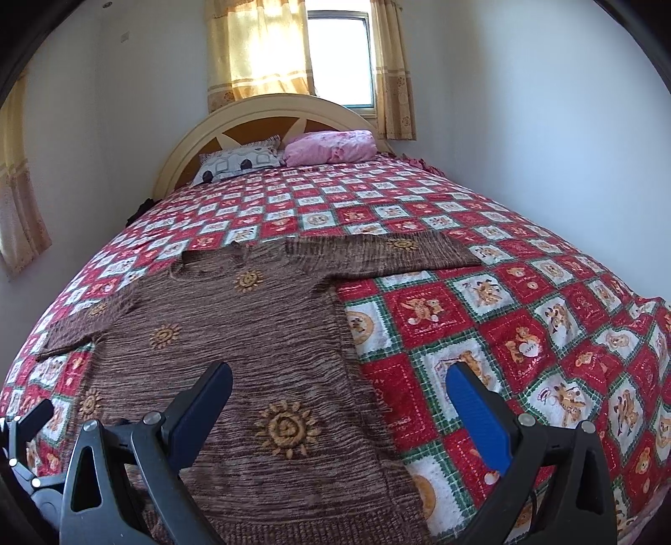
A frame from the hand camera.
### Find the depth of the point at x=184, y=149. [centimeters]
around 147.7 cm

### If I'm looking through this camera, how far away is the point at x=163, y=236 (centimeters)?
around 66.6 cm

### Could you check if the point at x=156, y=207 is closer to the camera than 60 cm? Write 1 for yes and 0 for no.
0

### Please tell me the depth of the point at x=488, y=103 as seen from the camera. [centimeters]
around 129.1 cm

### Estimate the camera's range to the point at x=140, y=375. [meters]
around 0.243 m

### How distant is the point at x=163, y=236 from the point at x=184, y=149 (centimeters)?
around 134.7 cm

